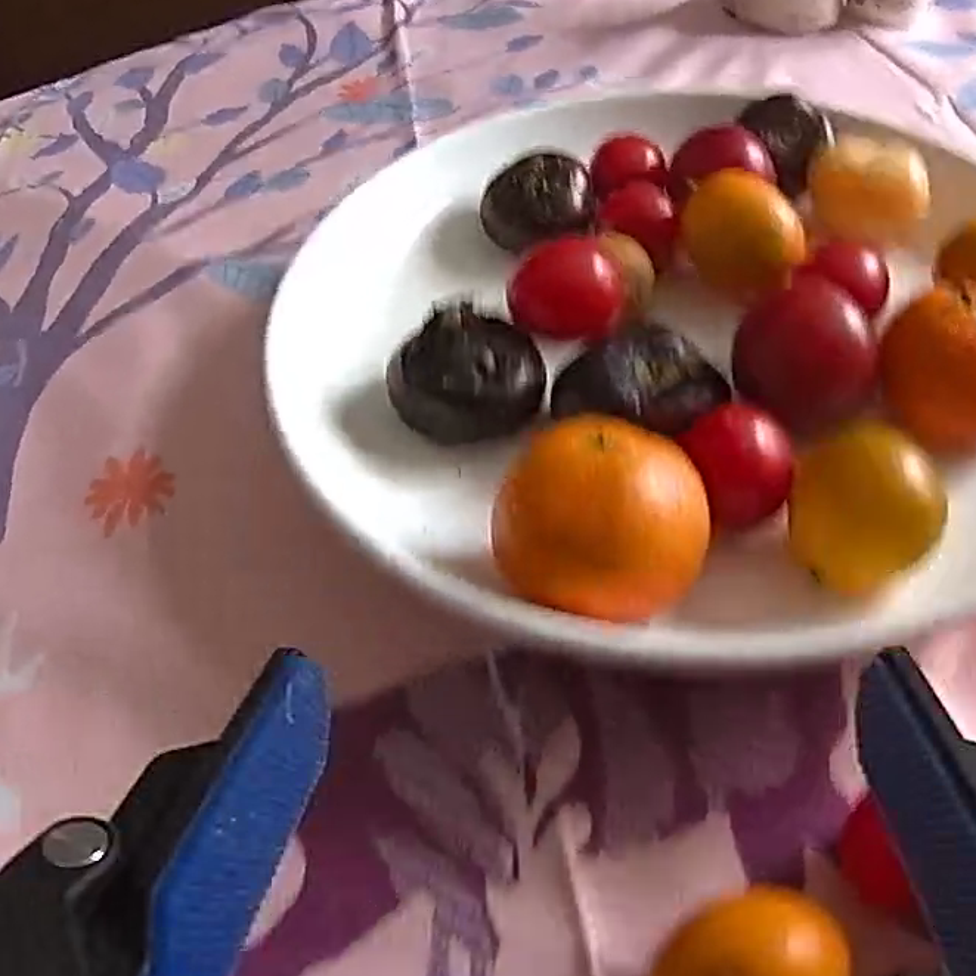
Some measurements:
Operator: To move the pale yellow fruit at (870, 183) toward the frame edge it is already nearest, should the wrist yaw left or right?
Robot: left
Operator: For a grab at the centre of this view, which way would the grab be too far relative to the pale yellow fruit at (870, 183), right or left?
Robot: left
